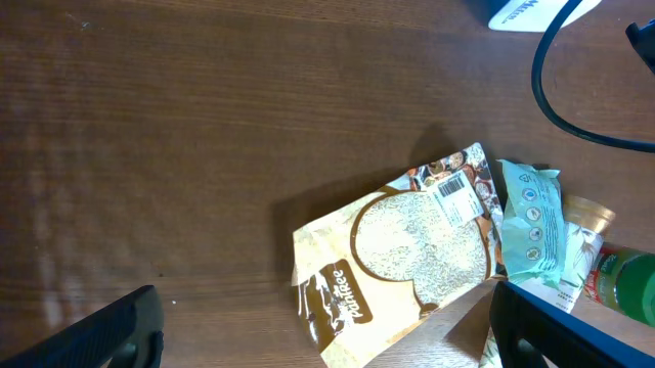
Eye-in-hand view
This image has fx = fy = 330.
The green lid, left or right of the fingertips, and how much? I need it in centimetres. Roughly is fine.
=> right 28
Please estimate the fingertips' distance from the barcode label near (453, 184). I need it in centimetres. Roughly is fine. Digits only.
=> 27
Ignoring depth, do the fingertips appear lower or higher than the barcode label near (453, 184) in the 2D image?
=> lower
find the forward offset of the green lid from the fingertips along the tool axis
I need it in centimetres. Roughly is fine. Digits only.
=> 16
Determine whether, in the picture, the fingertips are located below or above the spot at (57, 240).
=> below
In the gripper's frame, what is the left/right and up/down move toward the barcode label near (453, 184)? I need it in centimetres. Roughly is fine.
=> right 13 and down 7
